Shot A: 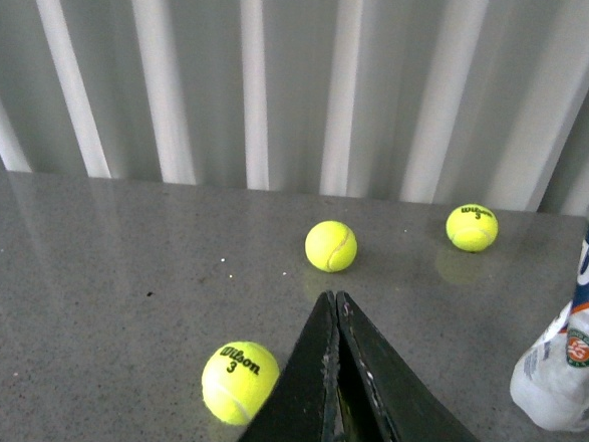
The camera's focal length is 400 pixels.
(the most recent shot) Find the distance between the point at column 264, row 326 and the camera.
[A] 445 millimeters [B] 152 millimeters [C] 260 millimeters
A
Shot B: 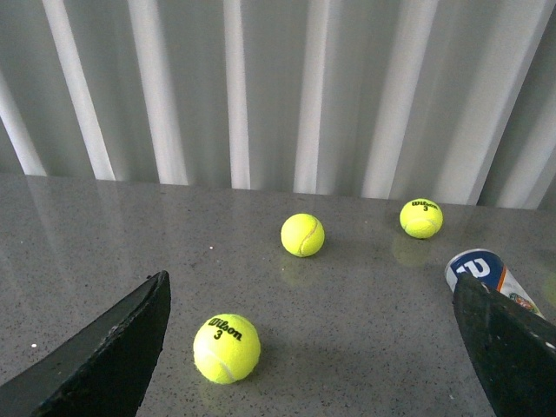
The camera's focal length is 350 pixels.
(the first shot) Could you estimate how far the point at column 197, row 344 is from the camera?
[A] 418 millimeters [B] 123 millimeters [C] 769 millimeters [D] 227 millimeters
A
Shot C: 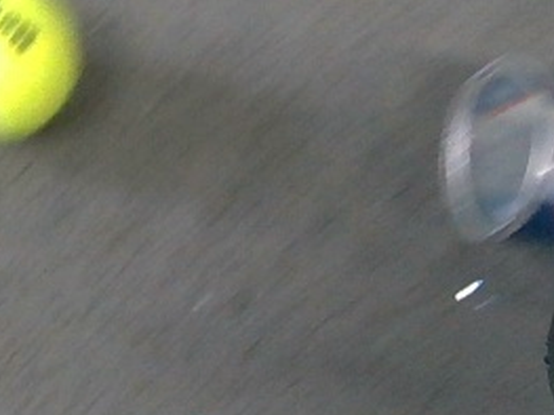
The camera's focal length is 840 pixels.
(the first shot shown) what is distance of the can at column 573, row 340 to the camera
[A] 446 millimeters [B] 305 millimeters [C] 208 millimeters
B
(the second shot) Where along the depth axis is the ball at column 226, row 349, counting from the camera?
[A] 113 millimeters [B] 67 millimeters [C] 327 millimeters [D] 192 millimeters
C
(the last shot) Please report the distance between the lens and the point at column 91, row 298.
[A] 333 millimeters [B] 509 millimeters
A
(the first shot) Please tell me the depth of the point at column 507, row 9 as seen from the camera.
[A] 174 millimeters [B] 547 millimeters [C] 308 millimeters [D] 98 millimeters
B
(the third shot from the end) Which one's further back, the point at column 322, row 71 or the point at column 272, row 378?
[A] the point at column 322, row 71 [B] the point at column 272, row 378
A
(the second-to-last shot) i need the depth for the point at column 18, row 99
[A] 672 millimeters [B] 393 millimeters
A
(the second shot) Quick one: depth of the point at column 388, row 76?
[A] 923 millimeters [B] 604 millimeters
B
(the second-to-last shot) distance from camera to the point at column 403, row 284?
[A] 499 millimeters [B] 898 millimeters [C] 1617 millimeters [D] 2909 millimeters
A
